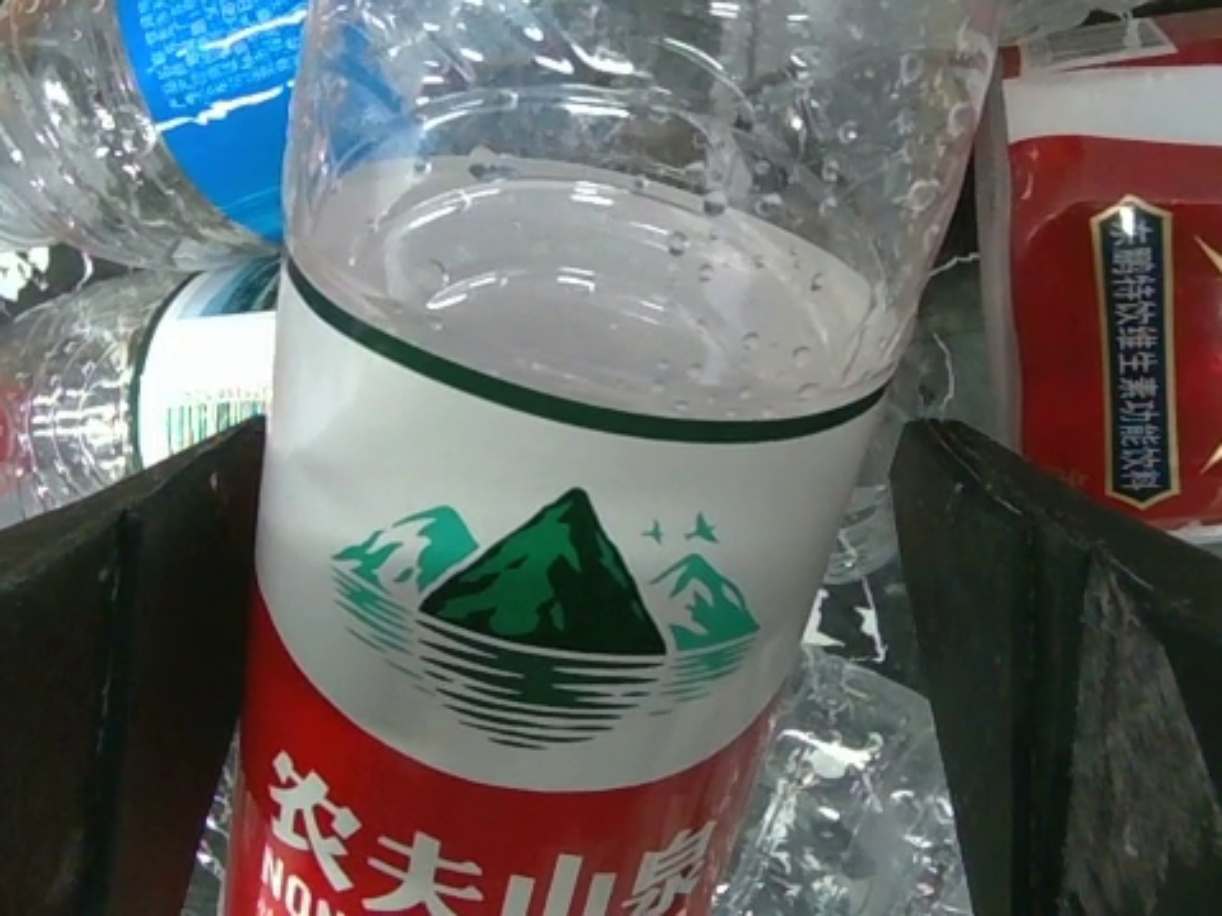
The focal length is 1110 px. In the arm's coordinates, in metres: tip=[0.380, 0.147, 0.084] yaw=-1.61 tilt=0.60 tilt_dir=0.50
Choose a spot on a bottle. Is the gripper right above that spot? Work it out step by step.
Bottle: pixel (121, 373)
Going straight down, the gripper lands at: (590, 442)
Gap right in the image: about -0.092 m
Gap up in the image: about -0.009 m (as if seen from straight overhead; perspective puts the point's pixel above the landing spot)
Image right, in the arm's axes = (cos(yaw), sin(yaw)) = (cos(-1.61), sin(-1.61)) = (-0.039, -0.999)
Image up, in the arm's axes = (-sin(yaw), cos(yaw)) = (0.999, -0.039)
Move = gap right * image right + gap up * image up = -0.092 * (-0.039, -0.999) + (-0.009) * (0.999, -0.039) = (-0.005, 0.092) m
Goal = tip + move = (0.380, 0.147) + (-0.005, 0.092) = (0.375, 0.239) m
Length of the move = sqrt((-0.005)^2 + 0.092^2) = 0.092 m
Lined up (within 0.02 m)? 0.092 >= 0.02, so no
